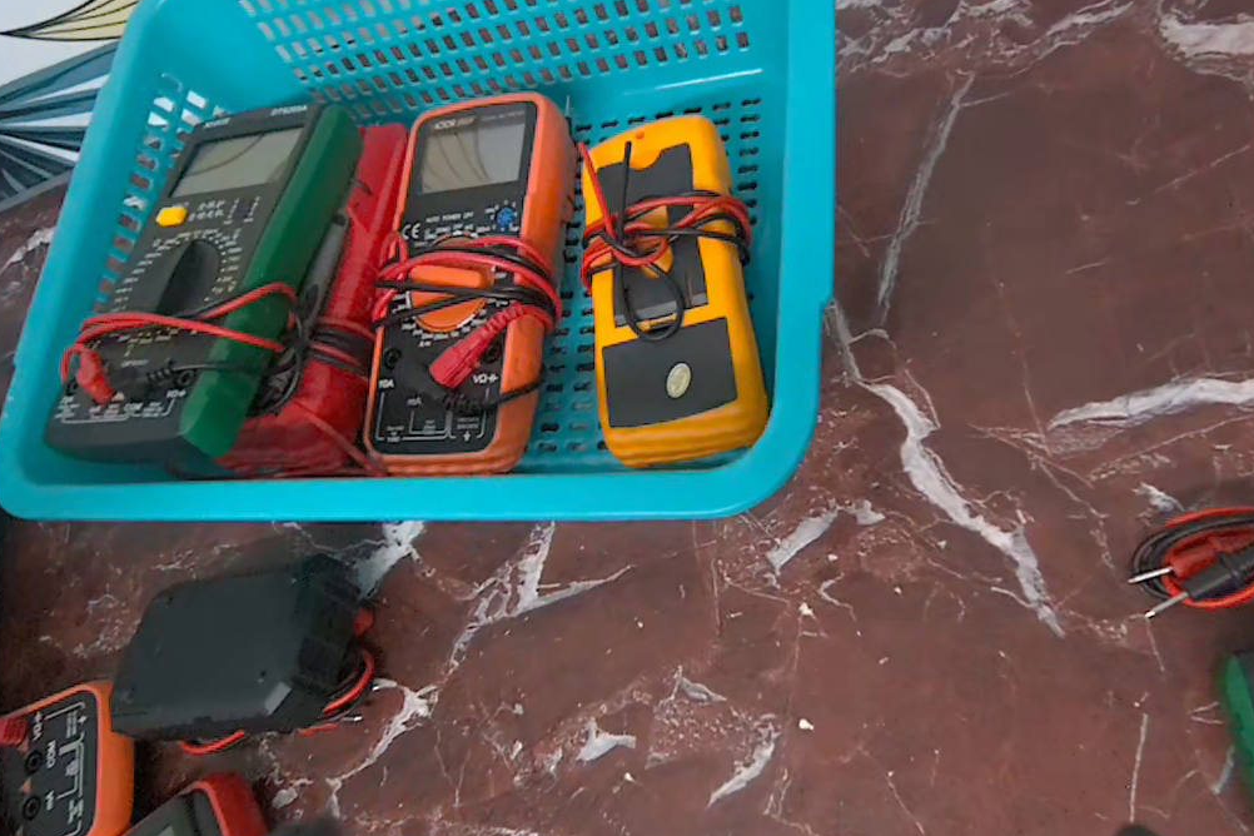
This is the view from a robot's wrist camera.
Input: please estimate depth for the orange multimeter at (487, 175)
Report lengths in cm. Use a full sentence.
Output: From the look of it, the orange multimeter at (487, 175) is 40.0 centimetres from the camera.
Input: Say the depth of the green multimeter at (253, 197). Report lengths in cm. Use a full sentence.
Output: Looking through the camera, the green multimeter at (253, 197) is about 37.6 centimetres away.
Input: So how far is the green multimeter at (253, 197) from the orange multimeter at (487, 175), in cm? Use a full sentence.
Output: The green multimeter at (253, 197) and the orange multimeter at (487, 175) are 10.2 centimetres apart.
